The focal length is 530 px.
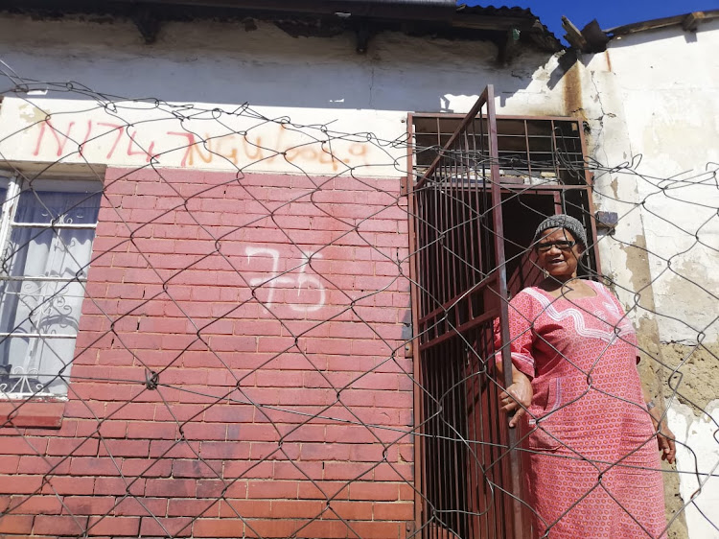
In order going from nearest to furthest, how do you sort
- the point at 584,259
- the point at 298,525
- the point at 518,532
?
the point at 518,532, the point at 298,525, the point at 584,259

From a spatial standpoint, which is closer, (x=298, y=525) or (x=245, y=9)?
(x=298, y=525)

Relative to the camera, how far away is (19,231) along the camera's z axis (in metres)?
3.38

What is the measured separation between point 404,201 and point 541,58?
155 centimetres

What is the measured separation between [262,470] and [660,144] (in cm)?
326

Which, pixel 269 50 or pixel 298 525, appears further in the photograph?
pixel 269 50

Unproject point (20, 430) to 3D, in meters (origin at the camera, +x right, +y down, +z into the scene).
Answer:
(-1.84, 0.87, 2.87)

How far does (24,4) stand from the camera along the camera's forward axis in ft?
12.1

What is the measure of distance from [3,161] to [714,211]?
456cm

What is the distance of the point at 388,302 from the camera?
320cm

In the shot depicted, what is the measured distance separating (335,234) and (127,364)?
1.42 metres

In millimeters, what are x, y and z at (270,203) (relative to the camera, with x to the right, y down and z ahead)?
(-558, -413, 3338)

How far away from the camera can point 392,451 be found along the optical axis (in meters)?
2.95

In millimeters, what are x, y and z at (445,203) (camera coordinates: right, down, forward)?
(458, -350, 2830)

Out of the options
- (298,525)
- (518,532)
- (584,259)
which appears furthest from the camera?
(584,259)

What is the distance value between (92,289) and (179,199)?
739mm

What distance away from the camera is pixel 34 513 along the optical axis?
2.76m

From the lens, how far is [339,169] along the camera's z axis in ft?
11.4

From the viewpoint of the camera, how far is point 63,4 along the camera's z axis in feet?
12.2

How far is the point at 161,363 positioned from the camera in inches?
118

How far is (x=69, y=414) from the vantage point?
2910 millimetres

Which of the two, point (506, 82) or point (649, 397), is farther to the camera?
point (506, 82)

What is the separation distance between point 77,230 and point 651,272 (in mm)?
3641
